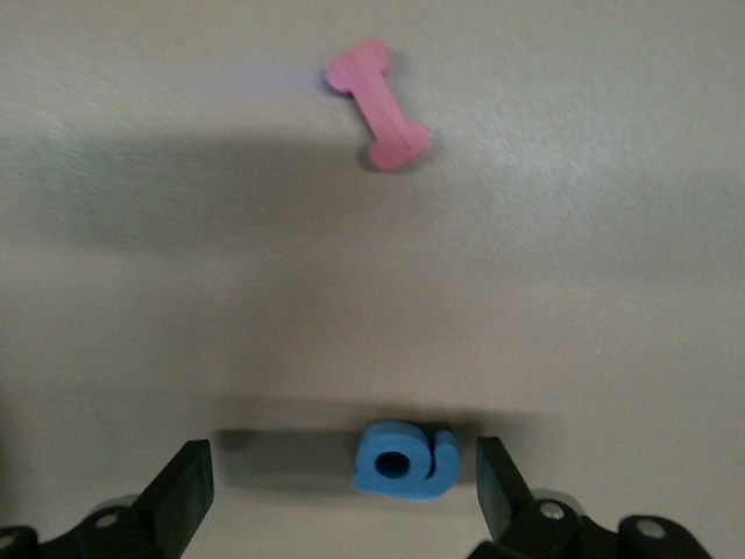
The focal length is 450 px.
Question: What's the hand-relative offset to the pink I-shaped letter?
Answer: right by 1.1 centimeters, up by 11.1 centimeters and back by 3.2 centimeters

